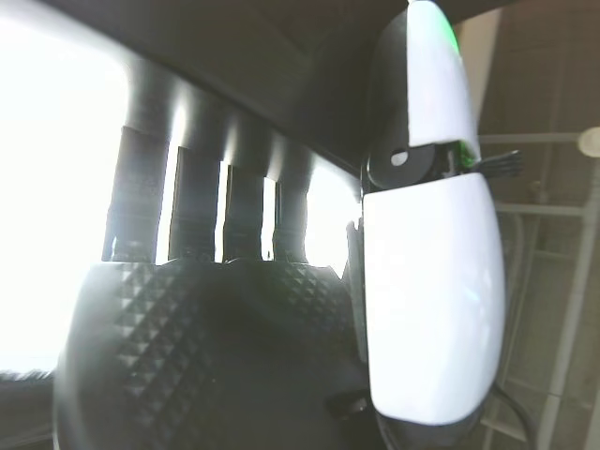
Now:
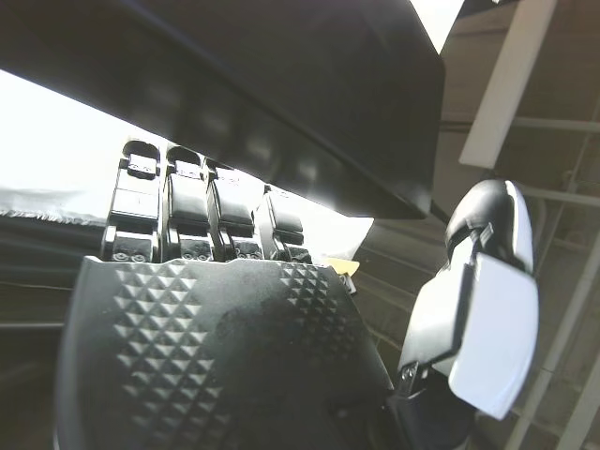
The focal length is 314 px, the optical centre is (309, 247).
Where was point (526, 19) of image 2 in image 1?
[471, 40]
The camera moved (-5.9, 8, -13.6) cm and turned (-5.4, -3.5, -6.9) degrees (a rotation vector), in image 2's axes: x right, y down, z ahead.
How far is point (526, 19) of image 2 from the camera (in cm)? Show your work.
Same point in image 1: (471, 40)
Lens distortion: too large to triangulate
Estimated depth ≈ 161.3 cm
